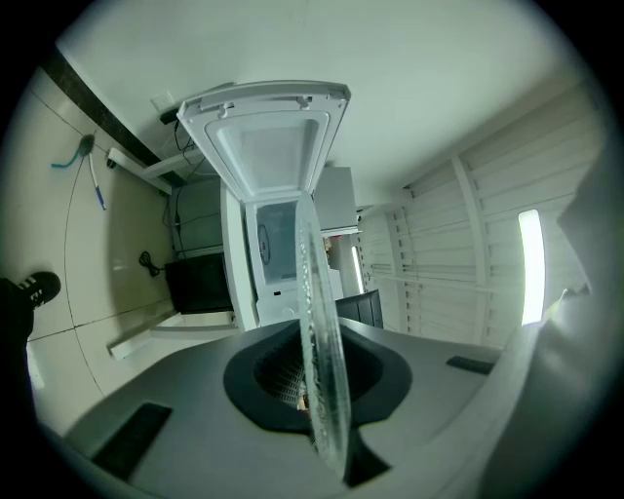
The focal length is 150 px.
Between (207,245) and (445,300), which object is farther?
(445,300)

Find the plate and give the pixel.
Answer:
(317, 323)

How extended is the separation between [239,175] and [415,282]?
9.340 ft

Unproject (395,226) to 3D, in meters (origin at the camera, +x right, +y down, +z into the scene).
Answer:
(1.611, -0.441, 2.662)

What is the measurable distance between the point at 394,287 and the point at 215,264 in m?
3.10

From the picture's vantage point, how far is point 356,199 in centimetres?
185.1

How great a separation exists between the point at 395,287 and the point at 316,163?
10.198ft

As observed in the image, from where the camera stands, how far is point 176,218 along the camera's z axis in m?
0.85

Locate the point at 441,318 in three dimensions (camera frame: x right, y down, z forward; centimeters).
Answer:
(202.2, 109.9, 176.9)

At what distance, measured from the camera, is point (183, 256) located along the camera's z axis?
0.88 meters

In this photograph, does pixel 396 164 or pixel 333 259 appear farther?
pixel 333 259

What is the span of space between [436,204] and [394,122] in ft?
5.15

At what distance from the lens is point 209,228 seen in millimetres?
917

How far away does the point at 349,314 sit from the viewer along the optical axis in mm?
1286

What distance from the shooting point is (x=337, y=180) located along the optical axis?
1.13m

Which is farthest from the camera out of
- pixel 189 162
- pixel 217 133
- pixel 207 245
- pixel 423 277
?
pixel 423 277

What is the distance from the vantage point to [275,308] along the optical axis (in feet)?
1.48

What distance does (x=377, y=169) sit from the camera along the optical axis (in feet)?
4.55
